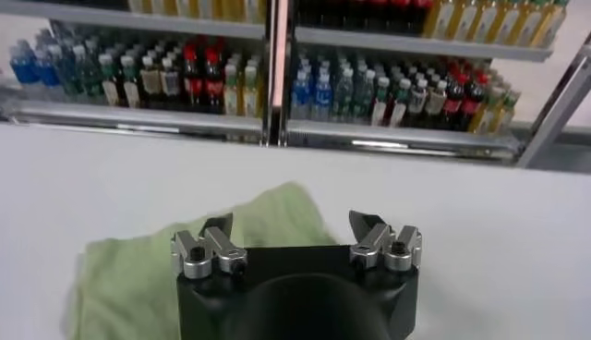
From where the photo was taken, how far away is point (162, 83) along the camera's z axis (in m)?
1.07

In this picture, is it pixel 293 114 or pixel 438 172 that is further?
pixel 293 114

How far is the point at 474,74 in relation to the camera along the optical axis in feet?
3.59

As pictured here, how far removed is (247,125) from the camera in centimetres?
102.5

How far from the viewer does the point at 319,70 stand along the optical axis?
1.12 m

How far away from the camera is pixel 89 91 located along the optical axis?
3.545 feet

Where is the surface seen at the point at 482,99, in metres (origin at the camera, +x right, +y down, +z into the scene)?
(0.656, -0.257, 1.071)

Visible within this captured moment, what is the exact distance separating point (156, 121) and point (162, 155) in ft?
2.77

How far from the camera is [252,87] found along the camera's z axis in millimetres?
1080

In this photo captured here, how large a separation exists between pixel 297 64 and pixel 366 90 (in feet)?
0.92

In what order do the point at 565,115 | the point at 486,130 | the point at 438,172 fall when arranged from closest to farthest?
the point at 438,172, the point at 565,115, the point at 486,130

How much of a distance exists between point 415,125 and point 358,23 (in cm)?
41.7

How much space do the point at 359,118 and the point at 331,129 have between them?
162 mm

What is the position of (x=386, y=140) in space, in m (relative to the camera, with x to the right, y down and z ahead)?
(0.307, -0.106, 1.058)

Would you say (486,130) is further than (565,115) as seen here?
Yes

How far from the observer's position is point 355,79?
1079 mm

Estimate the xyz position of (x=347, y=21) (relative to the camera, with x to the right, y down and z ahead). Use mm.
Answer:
(160, -489, 985)

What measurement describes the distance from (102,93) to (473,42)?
1.30 metres

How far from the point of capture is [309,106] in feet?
3.68

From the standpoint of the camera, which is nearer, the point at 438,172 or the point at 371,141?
the point at 438,172

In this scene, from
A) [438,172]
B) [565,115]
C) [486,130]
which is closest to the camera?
[438,172]

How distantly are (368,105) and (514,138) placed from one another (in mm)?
541

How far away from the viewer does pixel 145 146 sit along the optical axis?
250mm
